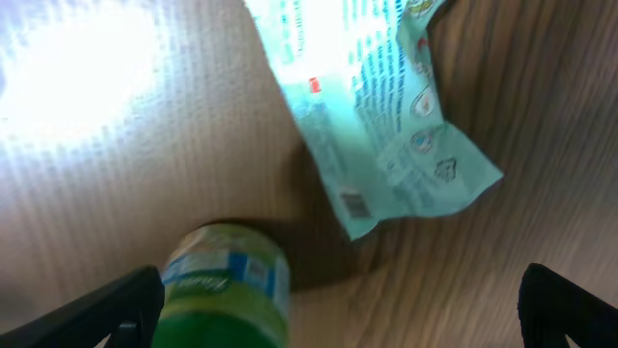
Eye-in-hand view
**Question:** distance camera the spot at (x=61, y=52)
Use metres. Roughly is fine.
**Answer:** approx. 0.13 metres

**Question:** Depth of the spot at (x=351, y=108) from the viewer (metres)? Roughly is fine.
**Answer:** approx. 0.14 metres

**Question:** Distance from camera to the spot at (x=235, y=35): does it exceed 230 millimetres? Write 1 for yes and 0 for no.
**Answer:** 0

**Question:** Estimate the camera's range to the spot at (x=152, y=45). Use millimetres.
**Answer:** approx. 133 millimetres

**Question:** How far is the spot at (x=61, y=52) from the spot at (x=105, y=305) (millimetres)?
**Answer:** approx. 117 millimetres

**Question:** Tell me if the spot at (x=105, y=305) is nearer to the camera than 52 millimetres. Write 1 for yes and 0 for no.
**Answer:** 0

